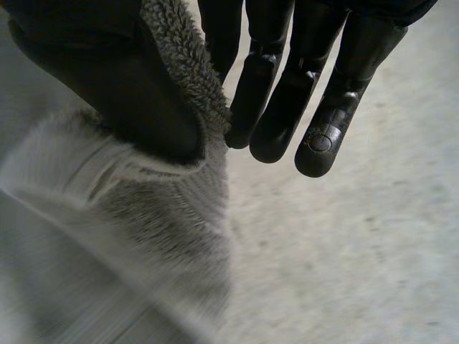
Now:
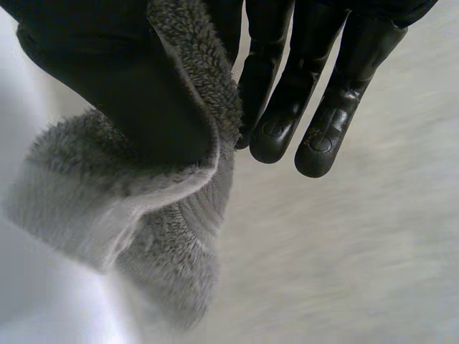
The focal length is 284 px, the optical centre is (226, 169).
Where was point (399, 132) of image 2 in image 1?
[259, 193]
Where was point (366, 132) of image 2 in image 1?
[231, 196]
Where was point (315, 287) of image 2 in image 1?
out of view
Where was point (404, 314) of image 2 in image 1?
out of view
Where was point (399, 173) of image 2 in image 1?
[266, 230]
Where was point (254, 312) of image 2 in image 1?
out of view
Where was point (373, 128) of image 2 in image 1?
[237, 192]
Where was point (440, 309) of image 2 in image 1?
out of view
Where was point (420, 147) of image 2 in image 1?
[279, 204]
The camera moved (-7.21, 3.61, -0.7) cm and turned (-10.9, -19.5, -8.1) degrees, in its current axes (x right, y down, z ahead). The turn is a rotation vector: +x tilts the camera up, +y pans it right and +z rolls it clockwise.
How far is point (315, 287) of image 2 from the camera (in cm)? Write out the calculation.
In image 1: out of view, so can't triangulate
Depth by eye ≈ 54.5 cm
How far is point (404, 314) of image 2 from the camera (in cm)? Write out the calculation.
In image 1: out of view, so can't triangulate
Depth by eye ≈ 52.3 cm
